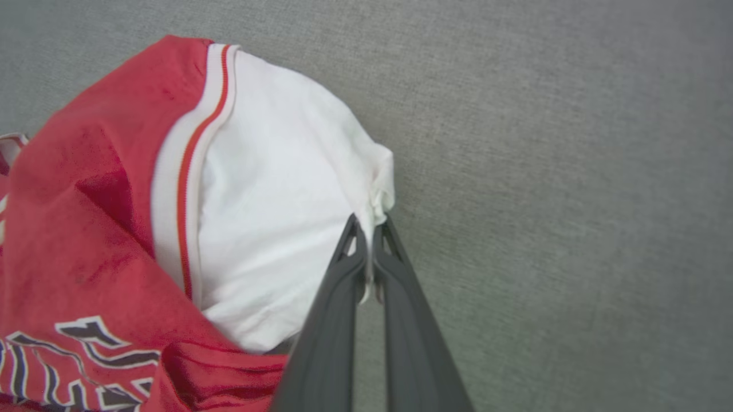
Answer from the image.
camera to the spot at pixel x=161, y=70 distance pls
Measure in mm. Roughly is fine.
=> 134
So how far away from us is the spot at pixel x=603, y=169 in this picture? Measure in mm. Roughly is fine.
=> 129
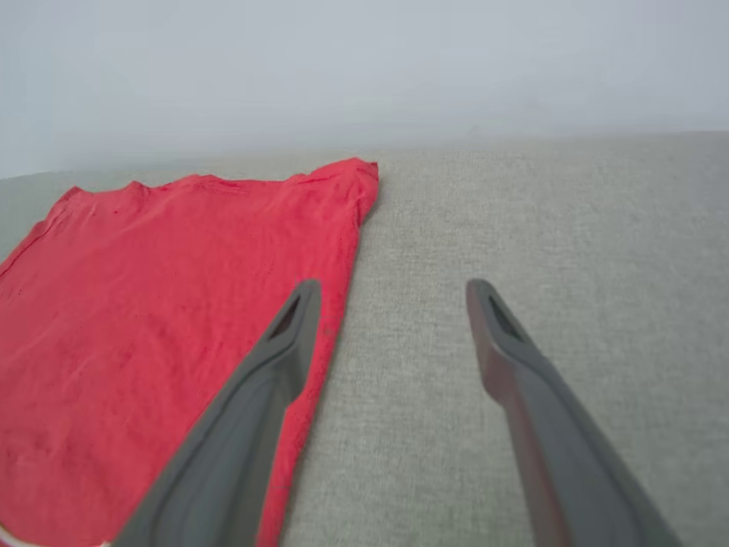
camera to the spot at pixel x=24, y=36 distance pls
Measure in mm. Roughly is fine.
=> 511
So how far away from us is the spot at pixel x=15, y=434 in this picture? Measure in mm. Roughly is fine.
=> 231
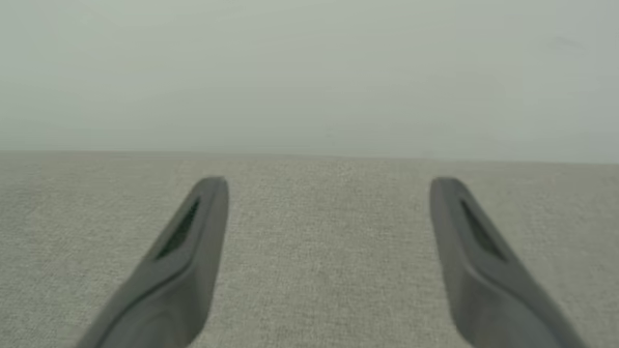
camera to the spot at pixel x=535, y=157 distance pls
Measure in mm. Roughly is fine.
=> 648
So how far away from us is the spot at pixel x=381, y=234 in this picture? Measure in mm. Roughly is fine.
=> 373
